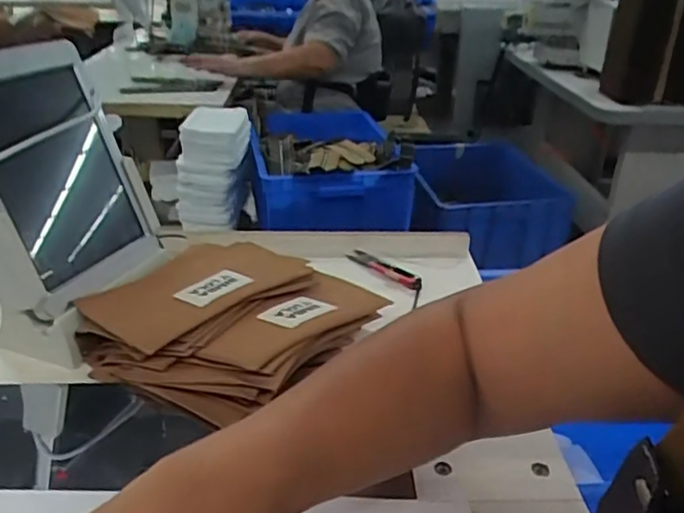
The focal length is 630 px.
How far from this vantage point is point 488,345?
367mm

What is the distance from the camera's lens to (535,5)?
96.89 inches

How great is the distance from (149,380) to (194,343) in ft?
0.138

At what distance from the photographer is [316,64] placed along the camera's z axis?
5.860 feet

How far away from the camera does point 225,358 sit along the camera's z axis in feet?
1.529

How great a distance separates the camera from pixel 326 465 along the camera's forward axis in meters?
0.322

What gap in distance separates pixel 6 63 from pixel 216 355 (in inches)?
12.20

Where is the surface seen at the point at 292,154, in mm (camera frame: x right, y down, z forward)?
(-131, -269, 1664)

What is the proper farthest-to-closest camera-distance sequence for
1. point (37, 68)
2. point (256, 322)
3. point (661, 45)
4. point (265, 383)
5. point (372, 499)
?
point (661, 45) → point (37, 68) → point (256, 322) → point (265, 383) → point (372, 499)

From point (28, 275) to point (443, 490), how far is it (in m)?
0.357

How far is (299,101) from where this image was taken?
93.34 inches

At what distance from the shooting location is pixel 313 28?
6.712ft

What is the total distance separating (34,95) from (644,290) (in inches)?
21.15

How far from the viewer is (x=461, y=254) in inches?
28.31

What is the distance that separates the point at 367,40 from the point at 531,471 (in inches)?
73.35

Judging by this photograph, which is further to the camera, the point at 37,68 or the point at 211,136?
the point at 211,136

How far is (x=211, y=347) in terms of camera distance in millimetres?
479

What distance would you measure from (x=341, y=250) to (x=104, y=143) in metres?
0.275

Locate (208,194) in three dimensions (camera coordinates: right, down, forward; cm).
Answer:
(-31.7, -14.7, 150.1)

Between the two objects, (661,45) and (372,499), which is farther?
(661,45)

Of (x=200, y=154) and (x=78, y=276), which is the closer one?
(x=78, y=276)

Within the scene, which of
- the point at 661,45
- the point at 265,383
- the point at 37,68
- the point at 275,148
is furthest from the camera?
the point at 661,45

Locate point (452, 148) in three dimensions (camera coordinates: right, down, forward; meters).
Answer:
(0.439, -0.429, 2.501)
